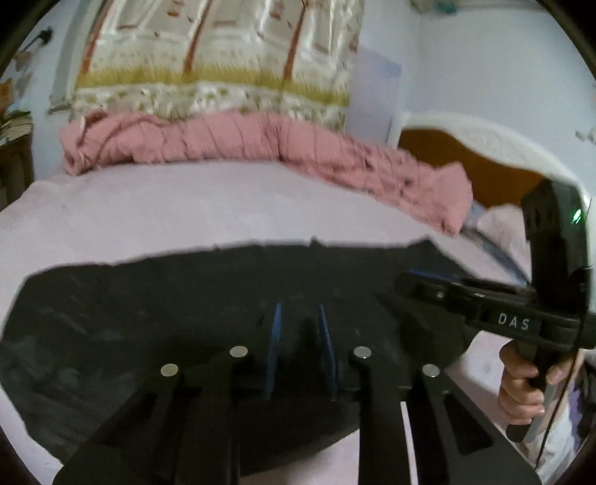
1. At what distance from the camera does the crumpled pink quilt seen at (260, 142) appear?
about 84.9 cm
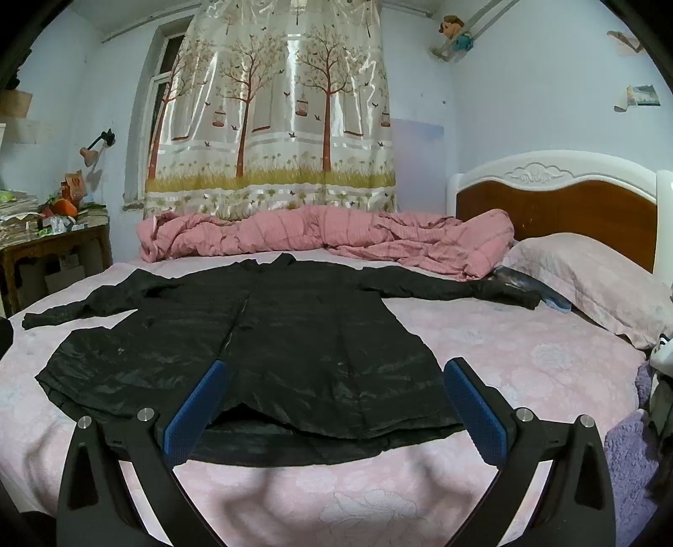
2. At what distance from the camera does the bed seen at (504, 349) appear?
about 32.6 cm
